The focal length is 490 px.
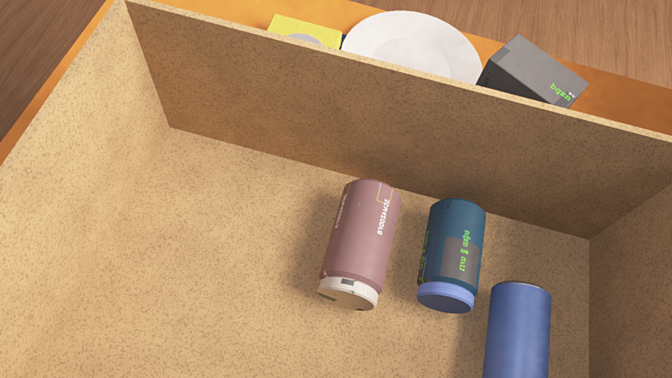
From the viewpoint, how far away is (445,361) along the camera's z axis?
1.848 ft

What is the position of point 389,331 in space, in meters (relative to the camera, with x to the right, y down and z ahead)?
(0.062, 0.165, 0.573)

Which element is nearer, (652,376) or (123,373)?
(652,376)

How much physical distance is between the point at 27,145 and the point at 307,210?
0.324 meters

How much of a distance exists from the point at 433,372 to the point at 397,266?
128mm

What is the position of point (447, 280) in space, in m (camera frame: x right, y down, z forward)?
(0.122, 0.101, 0.540)

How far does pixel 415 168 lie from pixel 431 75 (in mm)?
159

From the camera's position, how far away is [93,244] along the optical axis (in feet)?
1.814

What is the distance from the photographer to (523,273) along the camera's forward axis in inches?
24.51

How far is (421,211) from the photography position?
650mm

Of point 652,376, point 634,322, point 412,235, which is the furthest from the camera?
point 412,235

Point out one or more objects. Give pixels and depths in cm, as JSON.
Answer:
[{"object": "jar", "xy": [451, 256], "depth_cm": 55.1}]

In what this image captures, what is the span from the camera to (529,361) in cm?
50.6

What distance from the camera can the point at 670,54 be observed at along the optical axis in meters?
2.093

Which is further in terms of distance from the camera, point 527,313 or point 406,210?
point 406,210

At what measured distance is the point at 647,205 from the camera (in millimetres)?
546

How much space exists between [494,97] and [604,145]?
0.124m

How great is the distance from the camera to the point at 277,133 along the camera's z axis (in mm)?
621
